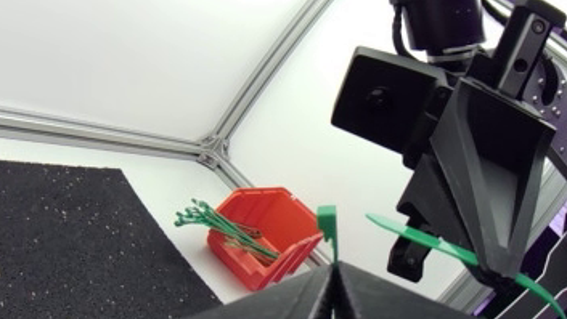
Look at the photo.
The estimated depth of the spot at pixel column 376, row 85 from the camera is 17.9 cm.
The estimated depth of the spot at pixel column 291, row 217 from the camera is 77.7 cm.
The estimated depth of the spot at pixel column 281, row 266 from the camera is 60.0 cm.
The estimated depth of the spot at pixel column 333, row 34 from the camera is 90.1 cm.
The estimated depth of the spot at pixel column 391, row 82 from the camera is 17.6 cm.
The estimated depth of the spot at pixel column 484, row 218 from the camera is 9.4 cm.
